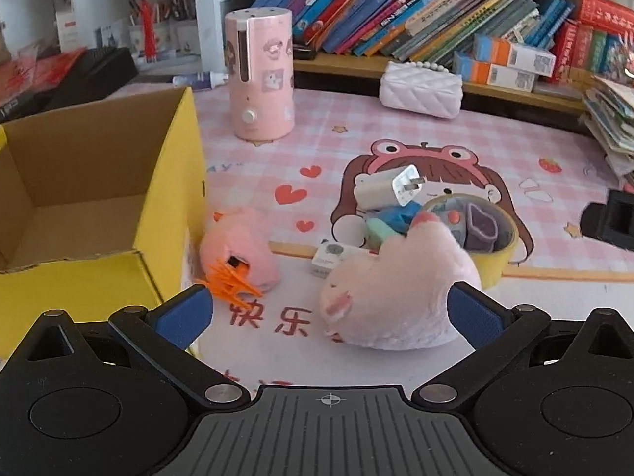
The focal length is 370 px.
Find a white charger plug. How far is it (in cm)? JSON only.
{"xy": [393, 188], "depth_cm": 32.0}
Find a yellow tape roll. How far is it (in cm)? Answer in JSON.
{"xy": [493, 247], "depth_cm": 28.9}
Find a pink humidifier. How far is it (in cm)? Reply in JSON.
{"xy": [260, 80], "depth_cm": 41.0}
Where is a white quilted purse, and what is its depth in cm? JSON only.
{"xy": [422, 90], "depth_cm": 50.3}
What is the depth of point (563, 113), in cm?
55.6
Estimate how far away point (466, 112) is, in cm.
56.6
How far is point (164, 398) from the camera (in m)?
0.06
